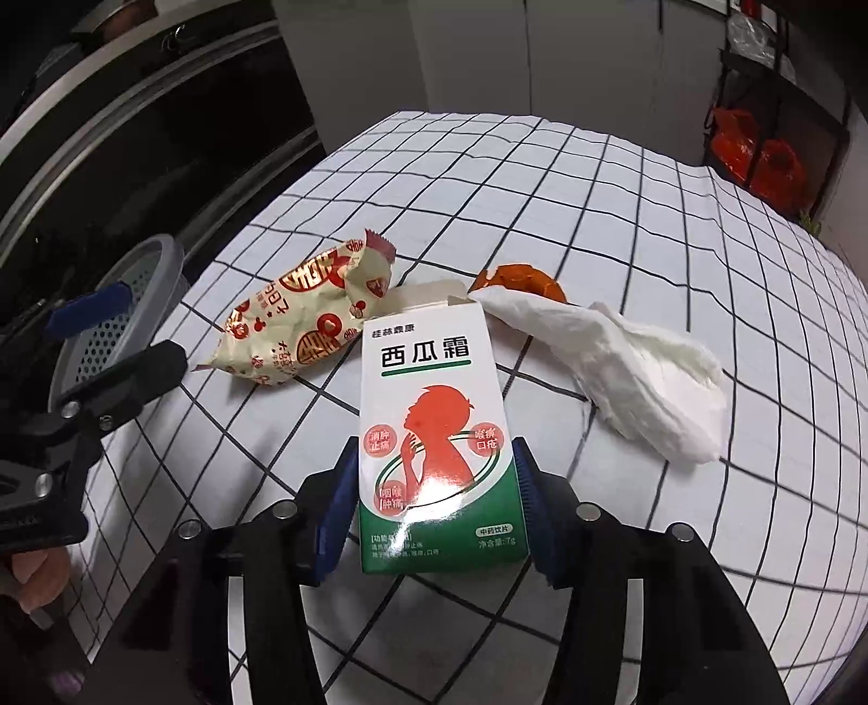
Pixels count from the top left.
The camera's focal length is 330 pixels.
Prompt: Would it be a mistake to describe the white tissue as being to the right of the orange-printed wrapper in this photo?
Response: No.

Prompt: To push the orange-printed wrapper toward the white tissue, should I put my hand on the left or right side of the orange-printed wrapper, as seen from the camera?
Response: Left.

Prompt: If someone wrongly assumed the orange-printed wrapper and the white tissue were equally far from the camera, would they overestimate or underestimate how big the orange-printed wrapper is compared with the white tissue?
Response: Underestimate.

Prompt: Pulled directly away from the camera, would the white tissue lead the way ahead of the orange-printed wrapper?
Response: No.

